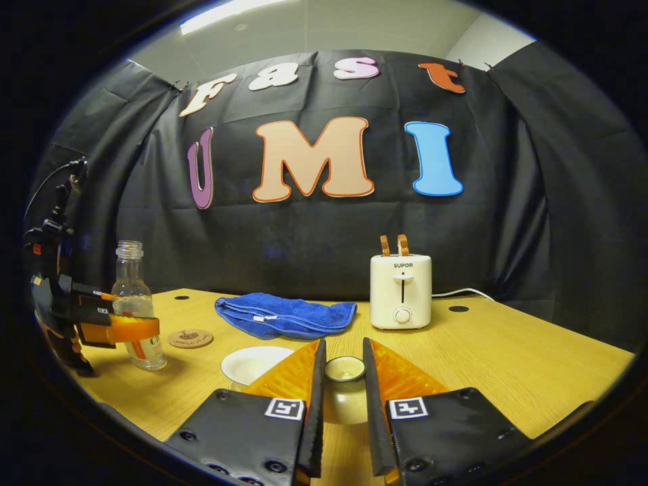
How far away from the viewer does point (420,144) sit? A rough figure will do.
61 centimeters

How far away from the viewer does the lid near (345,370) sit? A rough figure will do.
11 centimeters

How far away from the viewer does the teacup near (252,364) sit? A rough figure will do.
20 centimeters

